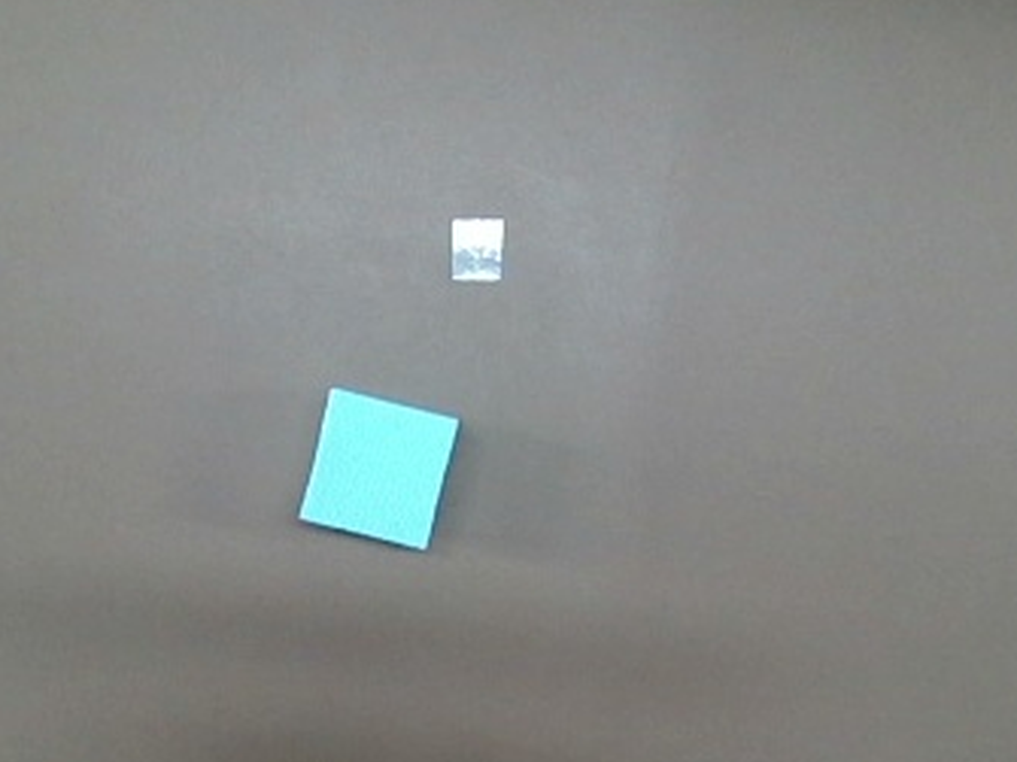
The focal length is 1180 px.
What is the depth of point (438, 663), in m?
0.588
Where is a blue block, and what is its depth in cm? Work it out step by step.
Pixel: (380, 466)
Edge pixels: (362, 533), (395, 403)
Span in pixels = sqrt((395 - 362)^2 + (533 - 403)^2) = 134 px
Real span: about 6.0 cm
Distance from the camera = focal length * real span / span in pixels = 1180 * 6.0 / 134 = 52.8 cm
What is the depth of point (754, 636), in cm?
58.9
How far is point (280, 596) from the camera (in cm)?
58.5
